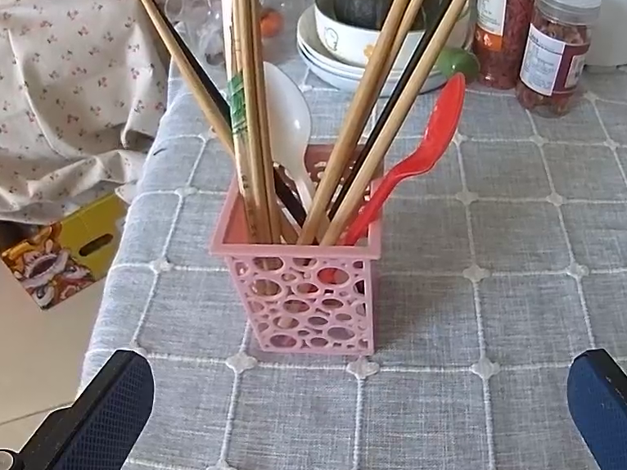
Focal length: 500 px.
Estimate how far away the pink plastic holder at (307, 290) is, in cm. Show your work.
True size ≈ 6.9 cm
Opposite edges: (227, 264), (374, 273)
Size in the image = √((374 − 227)² + (273 − 264)²) = 147 px
Distance = focal length × true size / size in the image = 500 × 6.9 / 147 = 23.5 cm
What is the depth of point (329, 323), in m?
0.263
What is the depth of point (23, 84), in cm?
49.9
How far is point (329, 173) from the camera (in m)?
0.258
